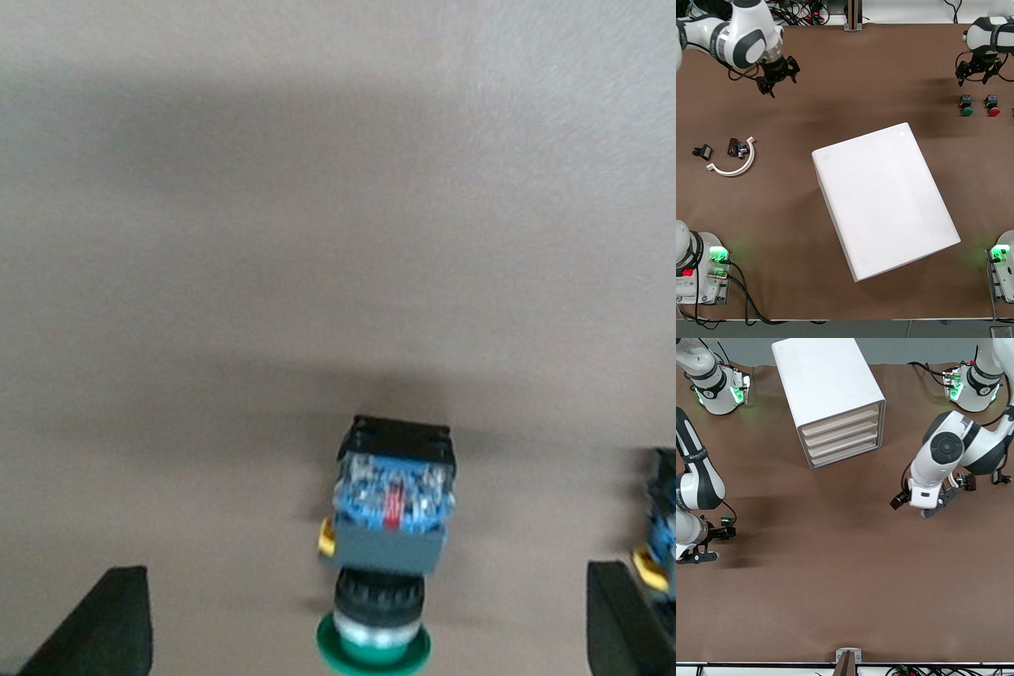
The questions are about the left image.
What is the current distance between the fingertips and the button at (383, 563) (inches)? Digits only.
2.2
